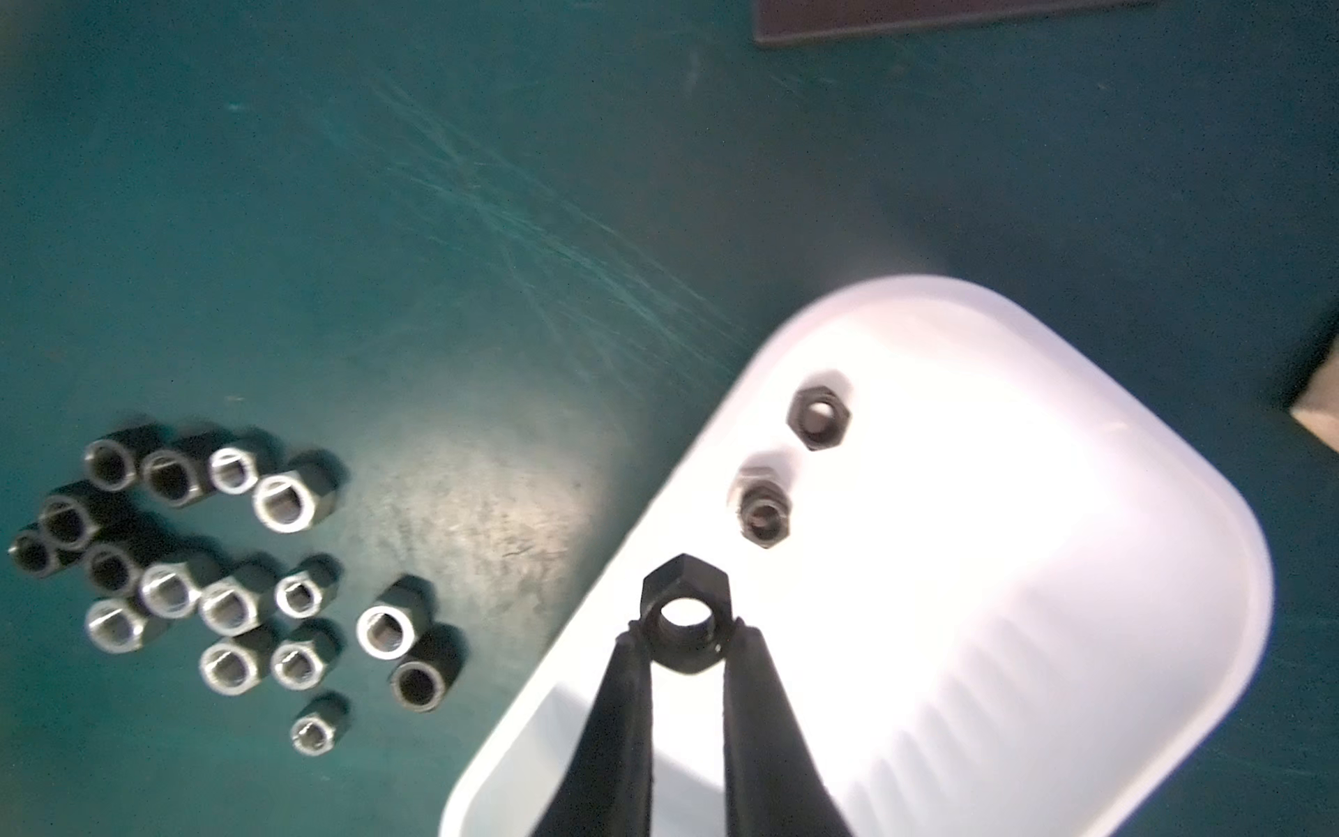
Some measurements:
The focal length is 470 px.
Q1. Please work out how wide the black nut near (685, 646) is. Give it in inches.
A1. 0.7

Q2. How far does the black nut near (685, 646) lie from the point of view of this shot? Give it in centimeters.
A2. 9.4

